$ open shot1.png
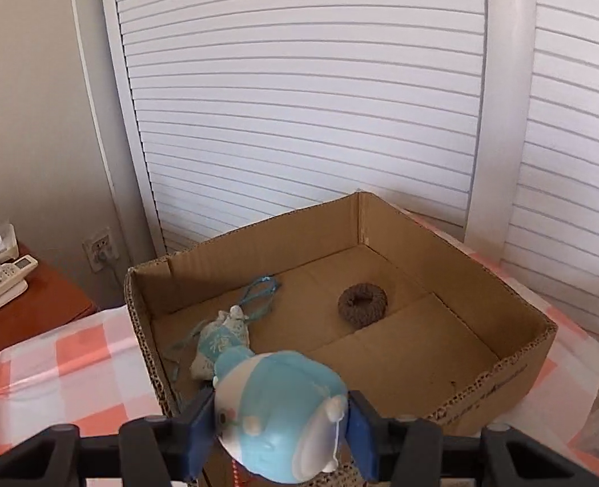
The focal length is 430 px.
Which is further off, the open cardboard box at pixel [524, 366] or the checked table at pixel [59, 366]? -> the checked table
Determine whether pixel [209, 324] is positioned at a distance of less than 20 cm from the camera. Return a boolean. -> false
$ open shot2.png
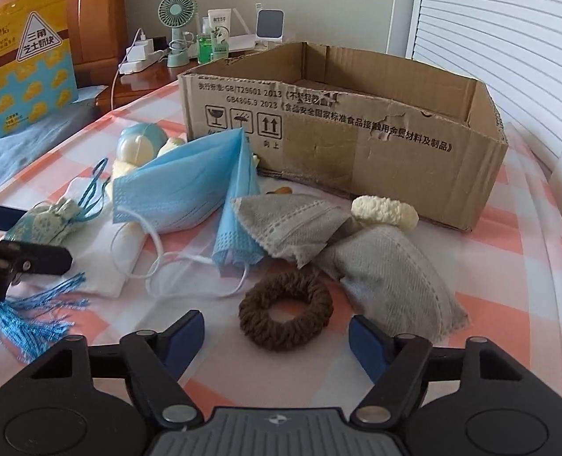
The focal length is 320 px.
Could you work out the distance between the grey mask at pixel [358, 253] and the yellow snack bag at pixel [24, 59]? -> 81.0 cm
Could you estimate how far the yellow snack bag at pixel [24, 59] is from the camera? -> 49.8 cm
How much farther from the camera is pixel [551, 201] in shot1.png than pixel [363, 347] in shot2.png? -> 29.3 cm
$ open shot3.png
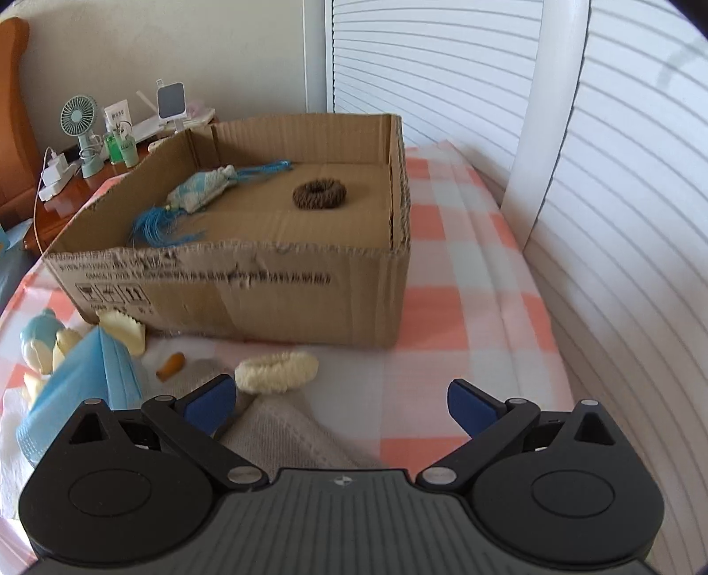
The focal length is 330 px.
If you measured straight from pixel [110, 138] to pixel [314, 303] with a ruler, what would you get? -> 76.3 cm
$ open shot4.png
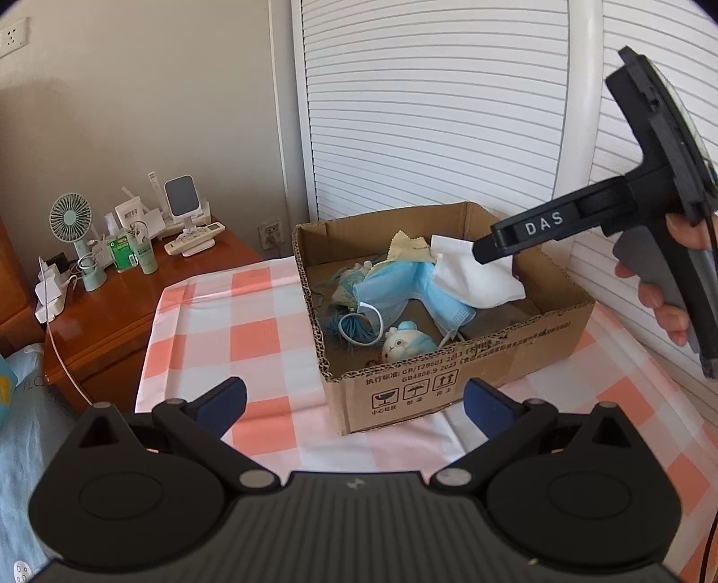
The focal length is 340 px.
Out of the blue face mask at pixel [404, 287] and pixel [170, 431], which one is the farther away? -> the blue face mask at pixel [404, 287]
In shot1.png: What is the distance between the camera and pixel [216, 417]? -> 12.5 cm
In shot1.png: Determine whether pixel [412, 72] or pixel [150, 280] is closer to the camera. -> pixel [150, 280]
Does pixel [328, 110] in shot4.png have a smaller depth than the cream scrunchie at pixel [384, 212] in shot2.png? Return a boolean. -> false
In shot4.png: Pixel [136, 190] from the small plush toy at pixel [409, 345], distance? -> 83.9 cm
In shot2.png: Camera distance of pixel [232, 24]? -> 87.0 cm
